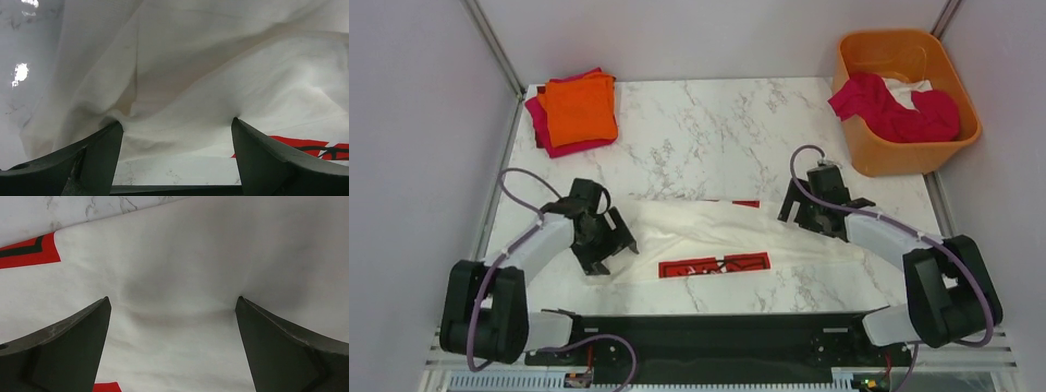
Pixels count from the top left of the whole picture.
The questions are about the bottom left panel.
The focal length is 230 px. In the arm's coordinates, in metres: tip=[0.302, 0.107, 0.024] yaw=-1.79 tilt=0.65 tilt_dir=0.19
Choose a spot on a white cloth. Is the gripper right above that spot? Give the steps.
White cloth: at (182, 307)
Where the gripper would land: (179, 295)
Error right in the picture: about 0.003 m
Error up in the picture: about -0.010 m
Picture right, in the arm's axes = (cos(yaw), sin(yaw)) = (cos(-1.79), sin(-1.79)) = (-0.217, -0.976)
Picture up, in the arm's axes = (-sin(yaw), cos(yaw)) = (0.976, -0.217)
Move = error right * picture right + error up * picture up = 0.003 * (-0.217, -0.976) + (-0.010) * (0.976, -0.217) = (-0.010, -0.001) m
Goal = tip + move = (0.302, 0.107) + (-0.010, -0.001) = (0.292, 0.106) m
Length of the move = sqrt((-0.010)^2 + (-0.001)^2) = 0.010 m
Lined up (within 0.02 m)? 0.010 < 0.02, so yes
